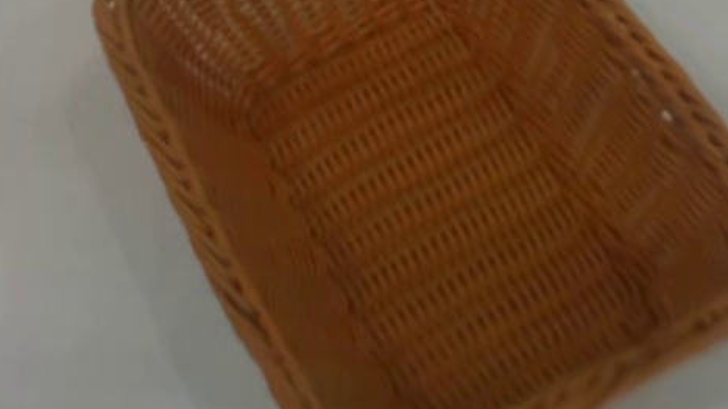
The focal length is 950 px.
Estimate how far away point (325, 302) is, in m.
0.428
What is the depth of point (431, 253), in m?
0.442
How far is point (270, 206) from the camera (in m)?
0.438
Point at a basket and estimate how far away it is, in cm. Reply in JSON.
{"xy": [470, 211], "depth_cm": 44.7}
